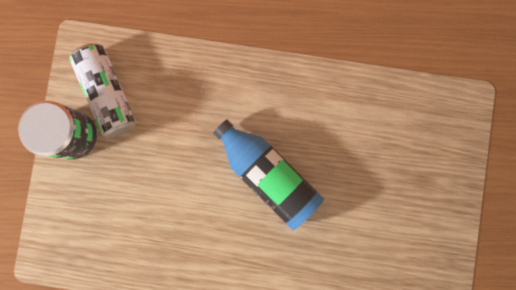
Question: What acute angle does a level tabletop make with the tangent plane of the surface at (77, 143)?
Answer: 90°

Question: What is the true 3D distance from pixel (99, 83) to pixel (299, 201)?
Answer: 0.33m

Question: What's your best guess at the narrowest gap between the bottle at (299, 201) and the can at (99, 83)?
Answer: 0.12m

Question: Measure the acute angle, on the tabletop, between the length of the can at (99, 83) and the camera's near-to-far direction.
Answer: 24°

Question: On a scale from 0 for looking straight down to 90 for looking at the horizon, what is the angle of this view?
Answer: 4°

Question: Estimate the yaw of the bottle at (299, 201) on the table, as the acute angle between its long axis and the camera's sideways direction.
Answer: 45°

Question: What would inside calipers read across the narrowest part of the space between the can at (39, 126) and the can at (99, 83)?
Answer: 0.01m

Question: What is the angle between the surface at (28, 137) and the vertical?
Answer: 90°

